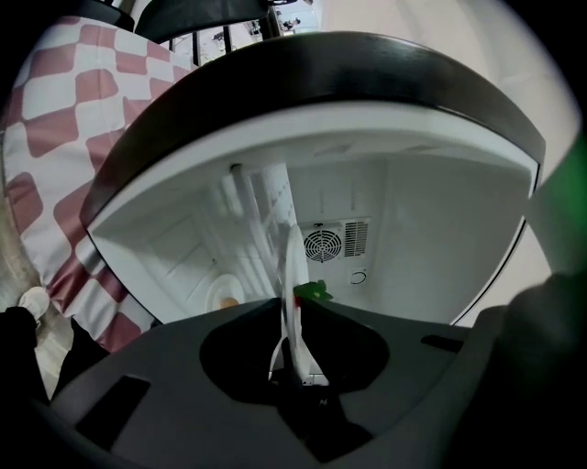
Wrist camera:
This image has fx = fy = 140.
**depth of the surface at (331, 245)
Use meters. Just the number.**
0.276

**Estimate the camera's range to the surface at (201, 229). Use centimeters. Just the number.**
26.2

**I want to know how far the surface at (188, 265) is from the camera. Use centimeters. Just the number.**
22.0

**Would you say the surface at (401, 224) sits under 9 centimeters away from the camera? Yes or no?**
no

